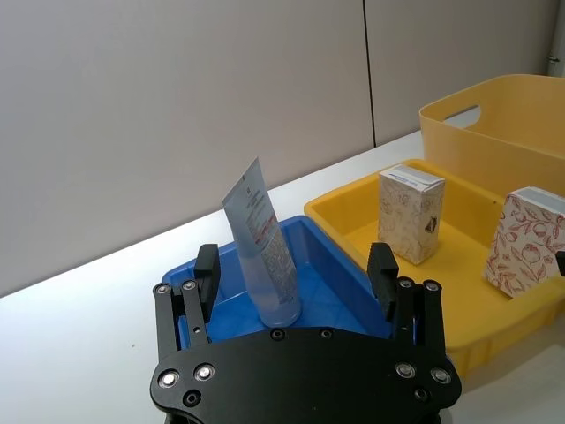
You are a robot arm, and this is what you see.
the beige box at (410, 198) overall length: 0.099 m
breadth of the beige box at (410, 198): 0.064 m
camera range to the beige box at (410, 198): 0.348 m
